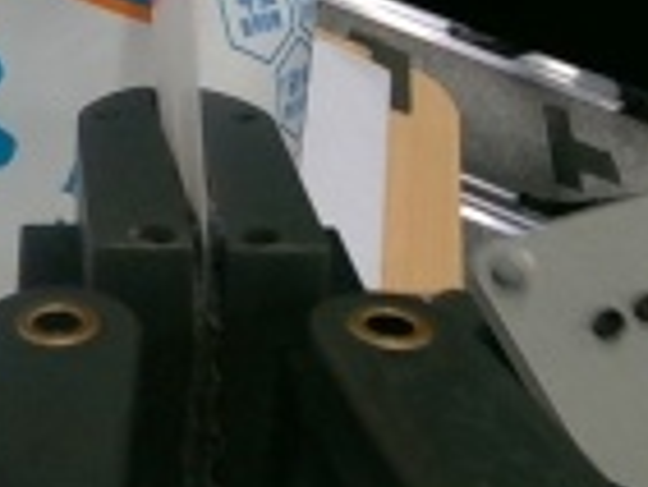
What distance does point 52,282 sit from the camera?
0.308 ft

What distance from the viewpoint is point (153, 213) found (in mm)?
89

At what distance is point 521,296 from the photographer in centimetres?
15.6

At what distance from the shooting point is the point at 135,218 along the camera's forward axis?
0.088 metres

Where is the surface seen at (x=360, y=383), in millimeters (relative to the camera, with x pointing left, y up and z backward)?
(-2, -10, -73)

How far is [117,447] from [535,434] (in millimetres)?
27

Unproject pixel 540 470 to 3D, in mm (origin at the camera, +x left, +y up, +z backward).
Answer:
(-13, -14, -66)

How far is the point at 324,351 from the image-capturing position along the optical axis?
7.7cm

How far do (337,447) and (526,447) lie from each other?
1.3cm

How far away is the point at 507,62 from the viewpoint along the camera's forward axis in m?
1.740

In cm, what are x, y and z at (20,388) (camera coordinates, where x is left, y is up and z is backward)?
(2.1, -1.0, -6.8)

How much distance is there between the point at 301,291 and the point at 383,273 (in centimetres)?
31.0

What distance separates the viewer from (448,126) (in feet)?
1.632

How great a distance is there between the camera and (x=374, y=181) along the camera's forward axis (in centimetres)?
42.5

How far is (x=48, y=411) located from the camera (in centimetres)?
6.6
